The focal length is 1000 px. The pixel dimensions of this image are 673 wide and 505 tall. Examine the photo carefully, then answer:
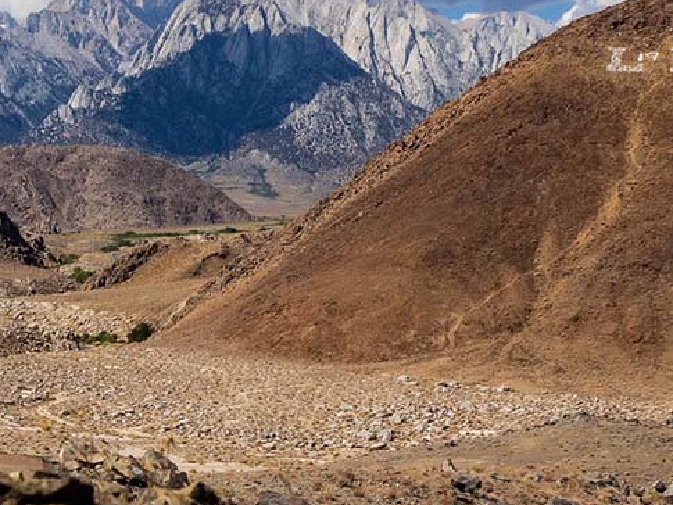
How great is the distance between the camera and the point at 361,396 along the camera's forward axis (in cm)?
3207

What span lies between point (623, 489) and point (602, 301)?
22.7 meters

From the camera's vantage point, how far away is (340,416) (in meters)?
28.4

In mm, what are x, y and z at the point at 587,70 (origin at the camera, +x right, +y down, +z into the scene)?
(13081, -9538, 53031)

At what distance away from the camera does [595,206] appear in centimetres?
4581

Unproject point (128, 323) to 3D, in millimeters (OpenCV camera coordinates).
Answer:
(-12579, 4317, 59745)

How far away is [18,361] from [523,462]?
22.2 m

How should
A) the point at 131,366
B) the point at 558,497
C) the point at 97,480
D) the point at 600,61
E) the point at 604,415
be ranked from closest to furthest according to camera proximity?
the point at 97,480
the point at 558,497
the point at 604,415
the point at 131,366
the point at 600,61

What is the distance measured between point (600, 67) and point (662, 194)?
10805 millimetres

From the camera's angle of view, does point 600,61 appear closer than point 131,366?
No

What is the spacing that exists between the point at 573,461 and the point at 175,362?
20505 mm

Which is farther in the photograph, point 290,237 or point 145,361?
point 290,237

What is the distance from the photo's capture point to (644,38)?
2123 inches

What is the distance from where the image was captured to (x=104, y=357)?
3883 cm

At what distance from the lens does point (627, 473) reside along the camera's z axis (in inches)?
779

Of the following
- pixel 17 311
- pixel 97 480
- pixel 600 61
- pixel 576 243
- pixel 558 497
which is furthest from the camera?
pixel 17 311

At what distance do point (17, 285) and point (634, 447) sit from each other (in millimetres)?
64471

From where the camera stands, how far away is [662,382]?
36109 mm

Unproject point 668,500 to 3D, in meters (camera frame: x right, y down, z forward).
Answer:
(5.84, 4.38, 18.00)

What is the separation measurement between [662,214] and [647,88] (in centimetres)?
989

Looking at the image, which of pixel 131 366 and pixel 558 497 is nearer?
pixel 558 497

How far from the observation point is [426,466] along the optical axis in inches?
773

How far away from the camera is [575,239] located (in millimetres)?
44529
